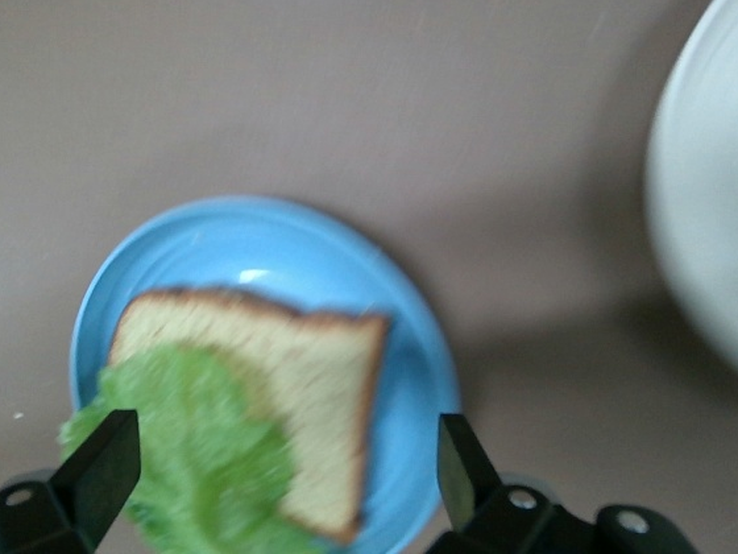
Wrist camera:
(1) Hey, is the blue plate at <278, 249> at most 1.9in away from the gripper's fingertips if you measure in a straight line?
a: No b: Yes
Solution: a
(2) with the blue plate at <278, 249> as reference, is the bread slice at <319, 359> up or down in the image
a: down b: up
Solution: a
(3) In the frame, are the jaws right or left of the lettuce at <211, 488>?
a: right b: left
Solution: a
